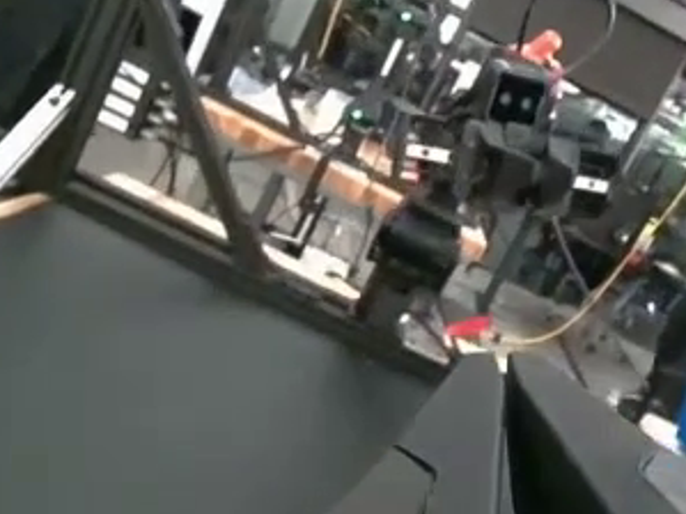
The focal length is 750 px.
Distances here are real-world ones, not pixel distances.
distance the spot at (21, 388) and the spot at (425, 310)
Answer:
The vector from the spot at (21, 388) to the spot at (425, 310) has a length of 439 mm.
Give me the range from the camera to the spot at (425, 310).
Answer:
The spot at (425, 310) appears at a camera distance of 810 mm.
Let me know the depth of the spot at (131, 49).
Answer:
The spot at (131, 49) appears at a camera distance of 783 mm.
Which of these is closer to the viewer: the spot at (154, 434) or the spot at (400, 306)?
Answer:
In the comparison between the spot at (154, 434) and the spot at (400, 306), the closer to the camera is the spot at (154, 434).
The spot at (638, 10) and the spot at (21, 388): which one is nearer to the camera?
Answer:
Of the spot at (638, 10) and the spot at (21, 388), the camera is closer to the spot at (21, 388).
The spot at (131, 49) and the spot at (173, 485): distance?
Answer:
Straight-line distance, the spot at (131, 49) to the spot at (173, 485): 493 mm.
What's the spatial distance between the spot at (154, 434) and the spot at (400, 306)?
Answer:
The vector from the spot at (154, 434) to the spot at (400, 306) has a length of 365 mm.
What depth would a depth sensor at the camera report for the spot at (173, 485)?
Answer:
Seen from the camera, the spot at (173, 485) lies at a depth of 441 mm.
